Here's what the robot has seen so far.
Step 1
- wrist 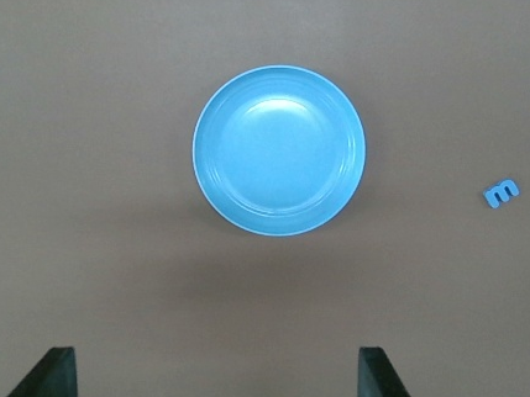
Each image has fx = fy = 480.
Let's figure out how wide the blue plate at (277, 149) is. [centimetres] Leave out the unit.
19.7
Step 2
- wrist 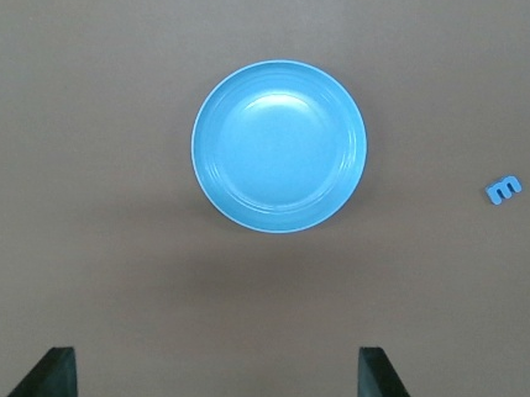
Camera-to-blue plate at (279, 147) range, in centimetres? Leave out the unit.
55.8
